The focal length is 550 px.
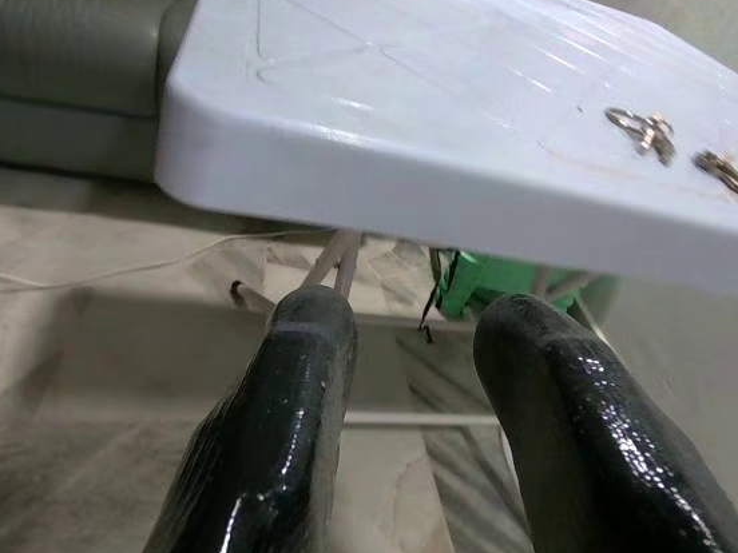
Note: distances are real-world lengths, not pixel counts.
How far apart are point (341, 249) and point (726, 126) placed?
17.51 inches

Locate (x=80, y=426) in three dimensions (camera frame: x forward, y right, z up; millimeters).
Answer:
(865, -455, -238)

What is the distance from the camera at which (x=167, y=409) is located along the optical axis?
918 mm

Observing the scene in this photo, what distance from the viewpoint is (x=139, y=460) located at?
85.3 cm

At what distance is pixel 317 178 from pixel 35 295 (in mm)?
997

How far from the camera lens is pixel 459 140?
234 millimetres

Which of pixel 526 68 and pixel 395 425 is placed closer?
pixel 526 68

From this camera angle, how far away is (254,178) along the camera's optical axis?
0.20 m

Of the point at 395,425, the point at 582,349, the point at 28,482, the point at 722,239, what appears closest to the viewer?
the point at 582,349

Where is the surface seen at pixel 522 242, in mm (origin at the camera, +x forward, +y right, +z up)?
(237, 68, 15)

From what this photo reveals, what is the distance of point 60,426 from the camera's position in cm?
85.7

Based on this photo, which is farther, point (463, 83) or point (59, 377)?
point (59, 377)

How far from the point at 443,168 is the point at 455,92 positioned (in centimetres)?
10.2

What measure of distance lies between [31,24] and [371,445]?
3.150 ft

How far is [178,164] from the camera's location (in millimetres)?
199

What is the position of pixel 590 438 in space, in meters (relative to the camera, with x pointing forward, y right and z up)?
(0.061, 0.025, -0.018)

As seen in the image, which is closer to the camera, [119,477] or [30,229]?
[119,477]

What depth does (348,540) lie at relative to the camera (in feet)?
2.76

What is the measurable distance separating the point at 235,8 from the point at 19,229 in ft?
3.41

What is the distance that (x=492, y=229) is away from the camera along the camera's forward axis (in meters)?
0.23

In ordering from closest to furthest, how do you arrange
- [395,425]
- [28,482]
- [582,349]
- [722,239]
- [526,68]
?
1. [582,349]
2. [722,239]
3. [526,68]
4. [28,482]
5. [395,425]

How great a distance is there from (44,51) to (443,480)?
3.465 ft

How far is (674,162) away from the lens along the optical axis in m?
0.31
